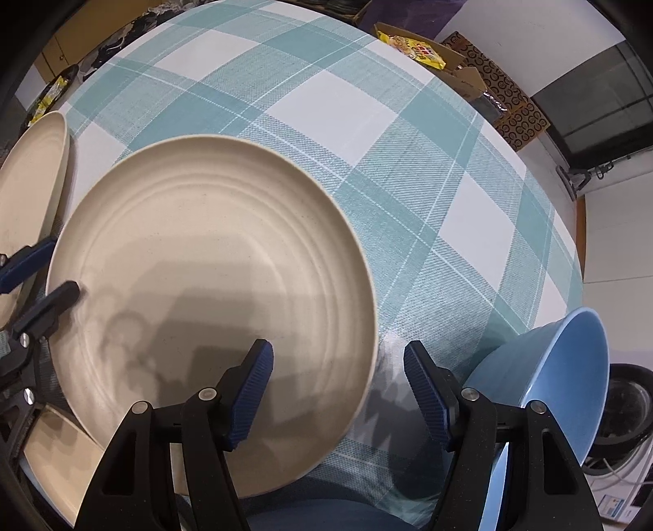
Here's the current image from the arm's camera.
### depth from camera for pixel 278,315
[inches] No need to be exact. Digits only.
5

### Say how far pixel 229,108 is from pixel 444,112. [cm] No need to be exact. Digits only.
19

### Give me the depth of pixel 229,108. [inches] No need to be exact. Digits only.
5

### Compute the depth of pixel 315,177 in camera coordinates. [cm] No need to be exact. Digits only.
15

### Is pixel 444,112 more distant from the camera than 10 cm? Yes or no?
yes

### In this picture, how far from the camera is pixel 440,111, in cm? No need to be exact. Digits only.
18

